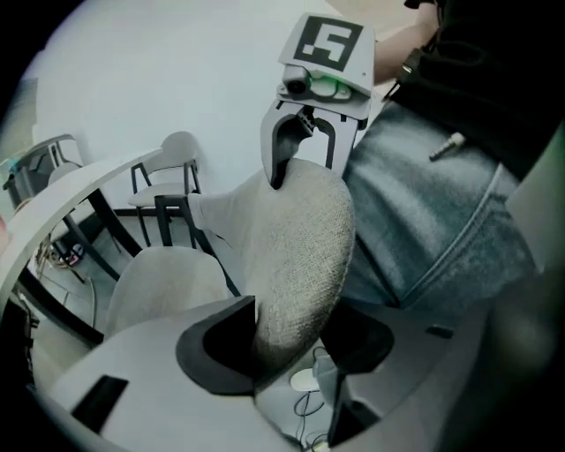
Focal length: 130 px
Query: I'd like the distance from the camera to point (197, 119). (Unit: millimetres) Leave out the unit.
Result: 722
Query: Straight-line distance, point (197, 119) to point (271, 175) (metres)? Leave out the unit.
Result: 1.128
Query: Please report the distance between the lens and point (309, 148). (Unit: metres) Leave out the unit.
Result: 1.056
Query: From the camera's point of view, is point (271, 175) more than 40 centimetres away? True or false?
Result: False.
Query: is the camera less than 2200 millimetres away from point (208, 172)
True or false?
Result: True.
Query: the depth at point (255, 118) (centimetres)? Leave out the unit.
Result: 82.7
